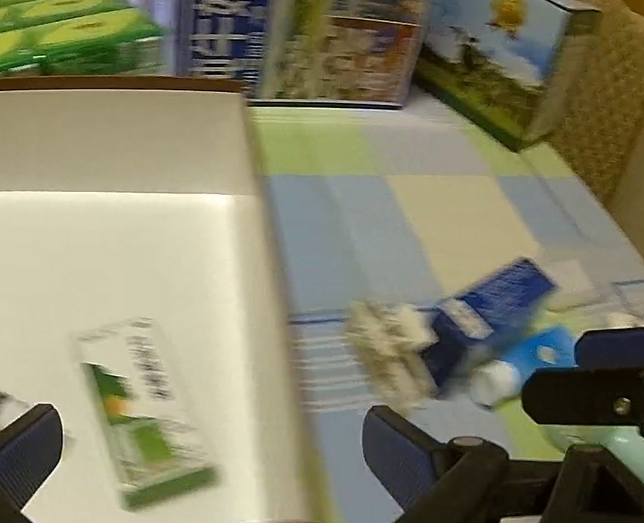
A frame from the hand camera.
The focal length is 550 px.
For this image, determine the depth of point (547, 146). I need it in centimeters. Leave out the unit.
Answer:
71.4
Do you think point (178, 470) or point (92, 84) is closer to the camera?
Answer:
point (178, 470)
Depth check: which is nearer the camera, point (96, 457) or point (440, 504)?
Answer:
point (440, 504)
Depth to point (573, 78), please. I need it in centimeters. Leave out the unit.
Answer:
66.9
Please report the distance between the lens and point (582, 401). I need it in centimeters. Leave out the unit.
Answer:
17.2
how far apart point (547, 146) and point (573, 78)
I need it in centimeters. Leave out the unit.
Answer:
10.3
